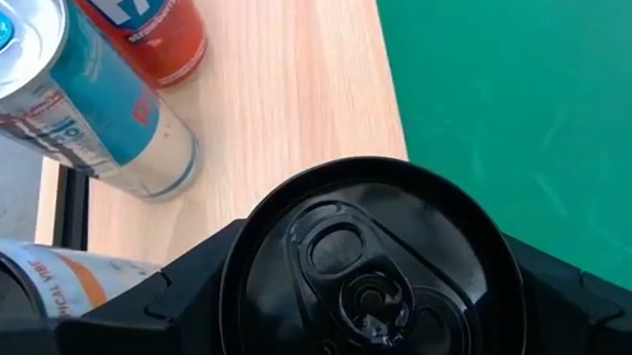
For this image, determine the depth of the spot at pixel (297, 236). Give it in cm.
7.8 cm
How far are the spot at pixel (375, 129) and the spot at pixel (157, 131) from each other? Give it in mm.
124 mm
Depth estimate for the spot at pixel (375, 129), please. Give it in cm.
24.9 cm
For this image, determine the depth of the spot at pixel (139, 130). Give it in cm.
18.1 cm
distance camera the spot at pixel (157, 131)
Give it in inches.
7.5 in
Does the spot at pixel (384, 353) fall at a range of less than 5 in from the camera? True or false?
True
